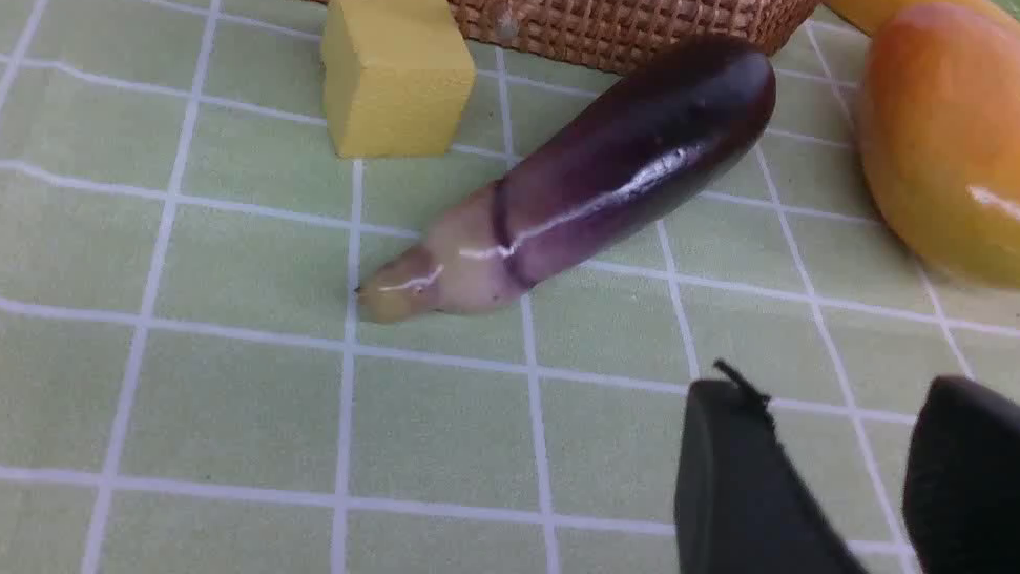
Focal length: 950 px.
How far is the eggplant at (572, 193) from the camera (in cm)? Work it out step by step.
True span ≈ 3.3 cm
Endpoints: (539, 147), (610, 245)
Apparent span = √((610 - 539)² + (245 - 147)²) = 121 px
Distance = focal length · true span / apparent span = 950 · 3.3 / 121 = 25.9 cm
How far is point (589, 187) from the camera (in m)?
0.25
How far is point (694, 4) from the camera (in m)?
0.31
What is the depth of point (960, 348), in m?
0.31
